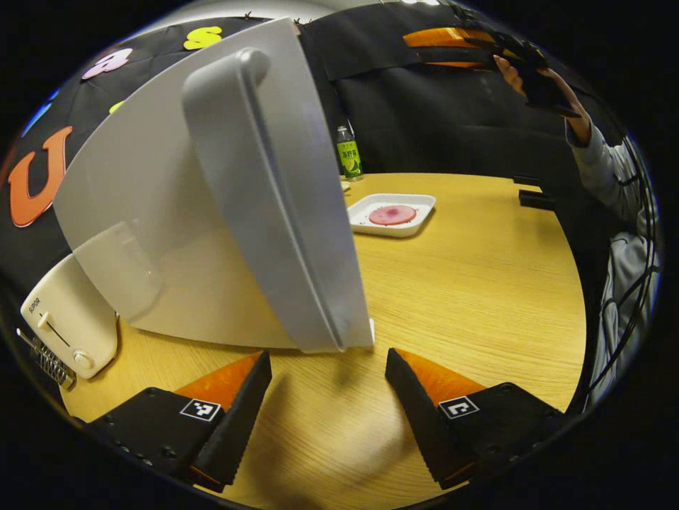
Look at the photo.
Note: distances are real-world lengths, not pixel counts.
distance from pixel 466,368 to pixel 470,268: 5.1 inches
pixel 209,399-to-pixel 321,423 depth gap: 1.5 inches
pixel 189,323 distance from pixel 321,423: 5.5 inches
pixel 523,257 z-depth: 8.2 inches
depth reading for pixel 438,149: 34.3 inches
